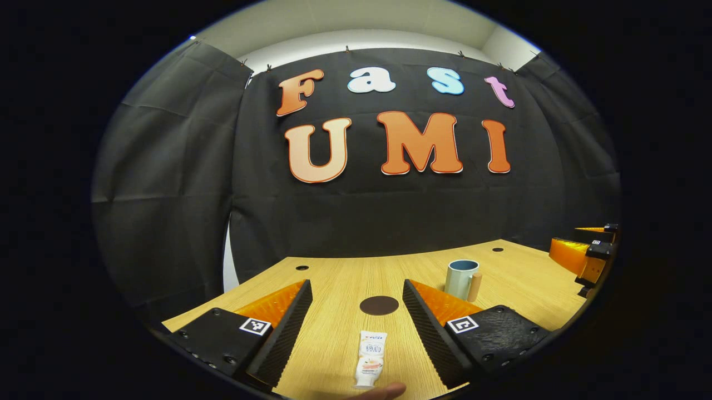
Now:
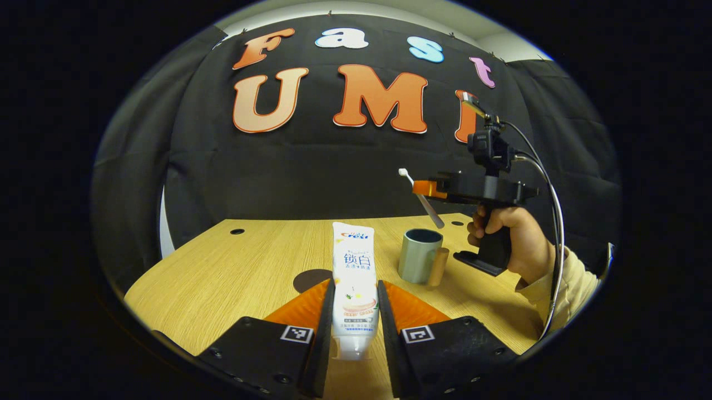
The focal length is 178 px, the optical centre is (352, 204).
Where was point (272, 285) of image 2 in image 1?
[342, 309]
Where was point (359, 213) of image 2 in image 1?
[409, 248]
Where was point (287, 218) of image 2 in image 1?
[346, 255]
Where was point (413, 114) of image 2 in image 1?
[448, 155]
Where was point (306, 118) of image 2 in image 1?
[357, 168]
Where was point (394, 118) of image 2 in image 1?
[433, 162]
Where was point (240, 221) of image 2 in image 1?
[303, 259]
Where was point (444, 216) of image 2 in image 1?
[485, 245]
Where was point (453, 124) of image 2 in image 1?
[485, 157]
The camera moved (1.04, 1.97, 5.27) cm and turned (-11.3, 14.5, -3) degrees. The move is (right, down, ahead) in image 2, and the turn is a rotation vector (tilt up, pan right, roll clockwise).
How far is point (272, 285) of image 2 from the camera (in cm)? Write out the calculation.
Same point in image 1: (342, 309)
Lens distortion: too large to triangulate
Depth by eye ≈ 15.2 cm
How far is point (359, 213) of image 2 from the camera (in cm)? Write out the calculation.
Same point in image 1: (409, 248)
Lens distortion: too large to triangulate
Depth by eye ≈ 35.1 cm
